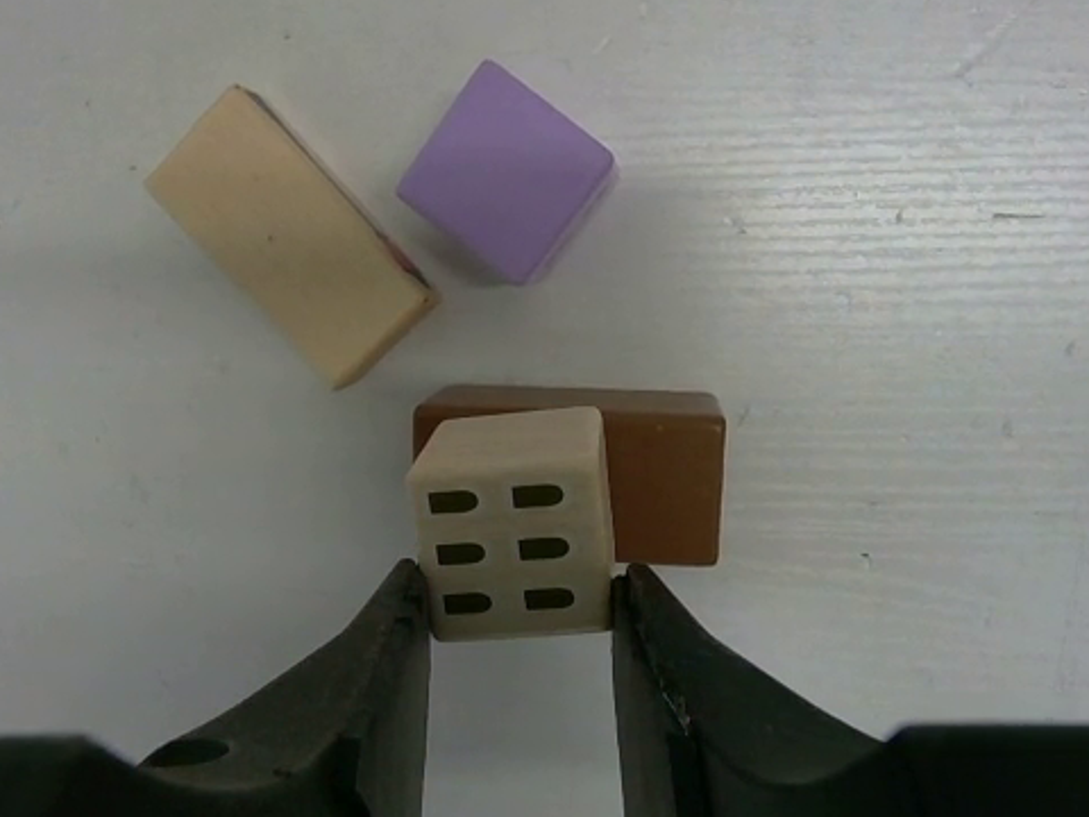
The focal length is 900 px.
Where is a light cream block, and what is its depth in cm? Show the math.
Location: (239, 184)
Edge pixels: (190, 131), (392, 343)
Apparent size = sqrt((392 - 190)^2 + (343 - 131)^2) = 293 px
Physical size ≈ 6.0 cm
Depth = focal length * physical size / apparent size = 900 * 6.0 / 293 = 18.4 cm
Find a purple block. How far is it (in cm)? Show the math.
Location: (507, 175)
Edge pixels: (440, 125), (574, 226)
Apparent size = sqrt((574 - 440)^2 + (226 - 125)^2) = 168 px
Physical size ≈ 3.0 cm
Depth = focal length * physical size / apparent size = 900 * 3.0 / 168 = 16.1 cm
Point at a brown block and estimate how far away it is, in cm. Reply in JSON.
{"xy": [663, 434], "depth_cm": 16.6}
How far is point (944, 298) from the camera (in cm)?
18.3
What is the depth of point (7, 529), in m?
0.222
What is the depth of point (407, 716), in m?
0.108
